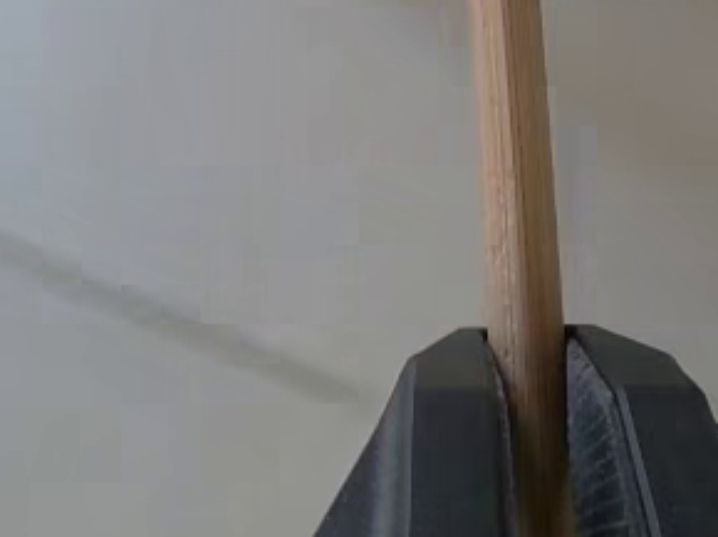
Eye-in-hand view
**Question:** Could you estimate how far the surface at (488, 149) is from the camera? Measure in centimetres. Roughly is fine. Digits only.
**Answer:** 10

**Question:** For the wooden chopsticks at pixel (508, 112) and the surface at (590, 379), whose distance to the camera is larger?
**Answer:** wooden chopsticks at pixel (508, 112)

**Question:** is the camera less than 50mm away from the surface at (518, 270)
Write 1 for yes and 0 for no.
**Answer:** 0

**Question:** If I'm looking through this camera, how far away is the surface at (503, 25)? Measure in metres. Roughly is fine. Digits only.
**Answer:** 0.11

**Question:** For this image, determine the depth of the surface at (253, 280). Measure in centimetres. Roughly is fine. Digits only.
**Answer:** 20

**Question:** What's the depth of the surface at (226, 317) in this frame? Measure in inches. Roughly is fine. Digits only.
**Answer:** 8

